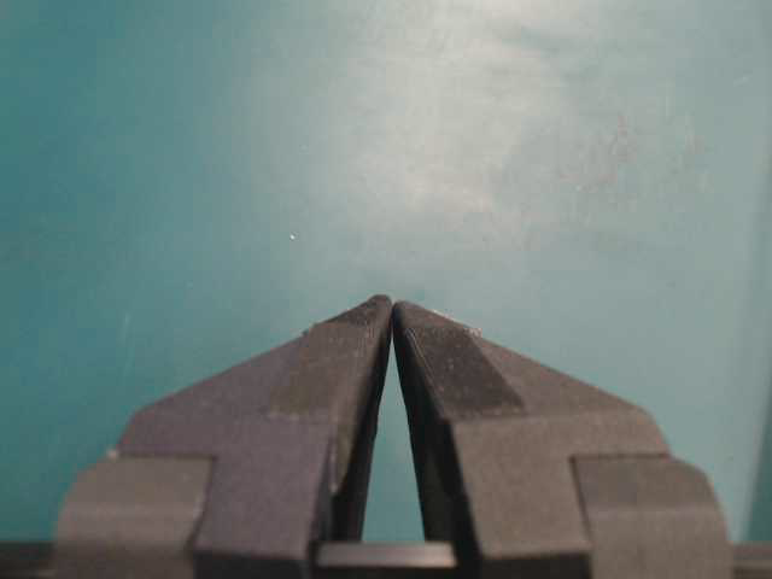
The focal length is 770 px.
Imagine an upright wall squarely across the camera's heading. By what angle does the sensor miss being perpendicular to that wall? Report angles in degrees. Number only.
34

